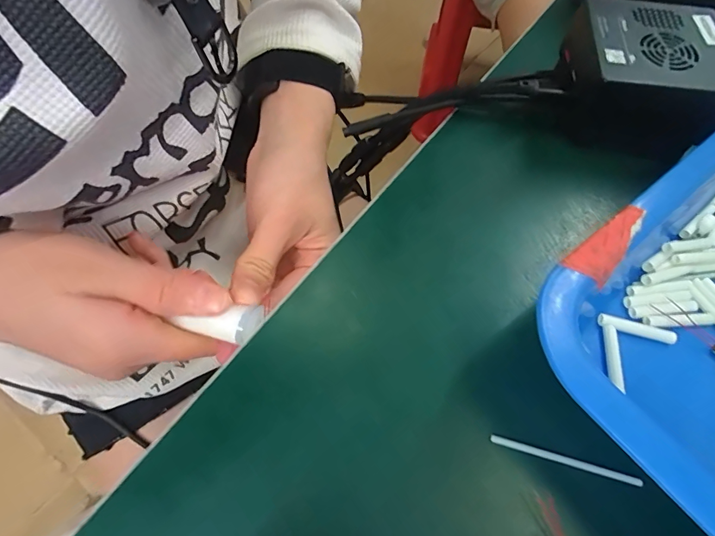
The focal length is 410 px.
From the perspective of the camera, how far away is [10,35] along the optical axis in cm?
14.5

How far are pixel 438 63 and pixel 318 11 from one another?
885 mm

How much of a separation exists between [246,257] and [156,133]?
0.232 ft

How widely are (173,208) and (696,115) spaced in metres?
0.296

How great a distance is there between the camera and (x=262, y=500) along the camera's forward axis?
0.546ft

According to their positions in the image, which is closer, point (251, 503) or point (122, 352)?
point (251, 503)

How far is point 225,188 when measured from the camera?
0.306 m

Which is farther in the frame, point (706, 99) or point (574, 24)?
point (574, 24)

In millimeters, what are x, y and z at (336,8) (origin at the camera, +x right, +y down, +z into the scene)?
(-13, -164, 258)

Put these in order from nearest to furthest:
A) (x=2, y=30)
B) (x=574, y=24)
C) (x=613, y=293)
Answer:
1. (x=2, y=30)
2. (x=613, y=293)
3. (x=574, y=24)

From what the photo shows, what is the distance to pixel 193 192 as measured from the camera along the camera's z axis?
0.254 meters

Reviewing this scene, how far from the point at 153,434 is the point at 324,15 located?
0.361 m

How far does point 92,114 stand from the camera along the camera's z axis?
162 millimetres

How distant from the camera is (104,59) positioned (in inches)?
6.04

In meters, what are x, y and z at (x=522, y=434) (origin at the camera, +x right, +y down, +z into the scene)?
(0.070, 0.069, 0.168)

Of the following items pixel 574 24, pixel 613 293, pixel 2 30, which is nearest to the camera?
pixel 2 30

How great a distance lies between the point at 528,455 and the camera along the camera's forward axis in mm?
163

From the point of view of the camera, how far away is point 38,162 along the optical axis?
161 mm

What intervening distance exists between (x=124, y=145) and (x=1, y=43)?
5.2 centimetres

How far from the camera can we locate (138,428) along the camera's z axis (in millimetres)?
377

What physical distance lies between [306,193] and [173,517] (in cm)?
15.5

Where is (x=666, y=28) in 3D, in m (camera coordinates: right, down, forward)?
(0.169, -0.131, 0.206)

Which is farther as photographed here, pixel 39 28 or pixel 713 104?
pixel 713 104
